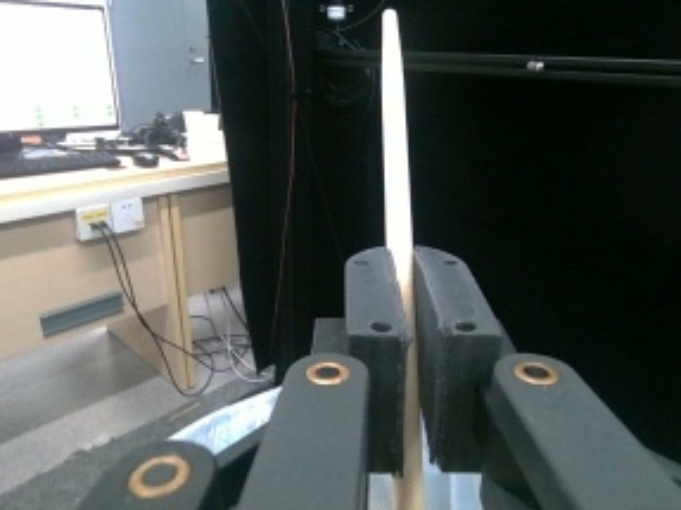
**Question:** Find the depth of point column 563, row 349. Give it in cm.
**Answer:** It's roughly 106.1 cm from the lens.

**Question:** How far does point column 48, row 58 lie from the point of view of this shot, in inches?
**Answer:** Roughly 58.4 in from the viewpoint.

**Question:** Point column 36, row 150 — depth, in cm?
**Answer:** 153.9 cm or so.

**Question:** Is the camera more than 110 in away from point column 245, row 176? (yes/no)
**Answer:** No

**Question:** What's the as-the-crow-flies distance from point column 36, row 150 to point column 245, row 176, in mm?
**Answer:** Just about 708 mm.

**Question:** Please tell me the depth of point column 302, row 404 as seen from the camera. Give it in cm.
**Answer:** The camera is 6.6 cm from point column 302, row 404.

